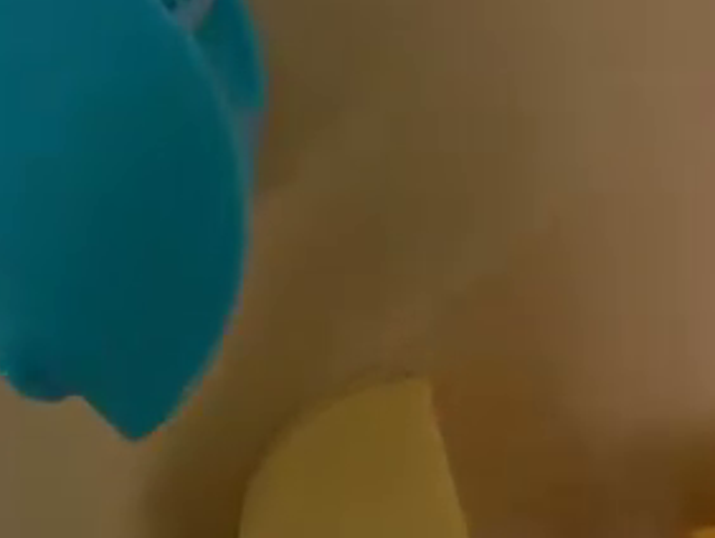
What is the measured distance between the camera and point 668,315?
0.10 metres

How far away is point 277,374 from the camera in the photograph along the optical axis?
0.10m

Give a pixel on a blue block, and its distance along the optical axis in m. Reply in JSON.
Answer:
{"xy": [19, 72], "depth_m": 0.053}

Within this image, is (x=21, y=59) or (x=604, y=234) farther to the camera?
(x=604, y=234)

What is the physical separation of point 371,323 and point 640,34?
0.116 ft

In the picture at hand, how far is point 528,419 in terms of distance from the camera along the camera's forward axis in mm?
99

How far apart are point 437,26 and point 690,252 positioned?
32 millimetres

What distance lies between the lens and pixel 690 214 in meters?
0.09

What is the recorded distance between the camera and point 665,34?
8.5cm

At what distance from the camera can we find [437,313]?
9.4 centimetres

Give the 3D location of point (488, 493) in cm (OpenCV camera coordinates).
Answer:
(1.3, 2.3, 10.2)

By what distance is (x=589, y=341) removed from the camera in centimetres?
9.6

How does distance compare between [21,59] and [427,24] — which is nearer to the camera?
[21,59]

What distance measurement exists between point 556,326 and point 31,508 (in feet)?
0.18

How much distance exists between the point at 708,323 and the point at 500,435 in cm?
2.3

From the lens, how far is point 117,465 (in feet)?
0.32

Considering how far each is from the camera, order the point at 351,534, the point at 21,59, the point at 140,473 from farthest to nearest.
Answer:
1. the point at 140,473
2. the point at 351,534
3. the point at 21,59

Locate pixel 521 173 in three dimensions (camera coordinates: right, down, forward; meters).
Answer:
(0.015, -0.009, 0.089)
